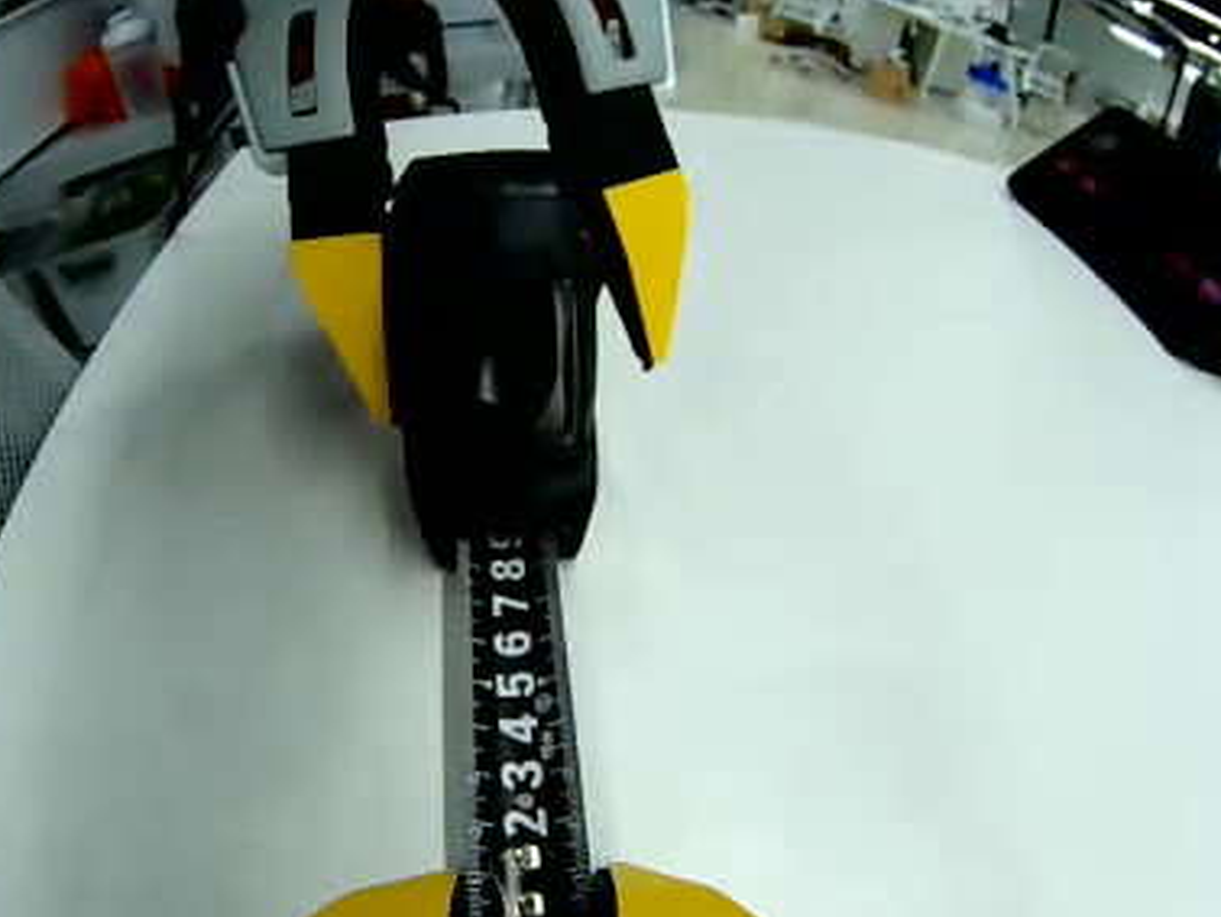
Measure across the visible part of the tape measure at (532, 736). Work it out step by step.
True size ~ 2.0 cm
Opposite edges: (471, 742), (571, 733)
Apparent size = sqrt((571 - 471)**2 + (742 - 733)**2) = 100 px
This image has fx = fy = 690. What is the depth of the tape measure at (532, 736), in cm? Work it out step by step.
Depth = focal length * true size / apparent size = 690 * 2.0 / 100 = 13.8 cm
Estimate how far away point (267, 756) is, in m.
0.138
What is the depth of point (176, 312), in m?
0.255
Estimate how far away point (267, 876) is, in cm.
12.2
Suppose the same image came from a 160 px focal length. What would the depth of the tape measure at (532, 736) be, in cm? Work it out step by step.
Depth = focal length * true size / apparent size = 160 * 2.0 / 100 = 3.2 cm
